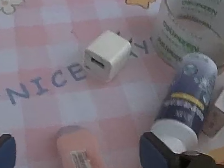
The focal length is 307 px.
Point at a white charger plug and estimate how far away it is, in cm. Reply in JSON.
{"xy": [106, 56], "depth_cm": 22.8}
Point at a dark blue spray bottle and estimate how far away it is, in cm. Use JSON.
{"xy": [186, 101], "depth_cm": 19.6}
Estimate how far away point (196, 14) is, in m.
0.296
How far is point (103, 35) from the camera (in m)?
0.241
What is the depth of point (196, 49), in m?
0.232
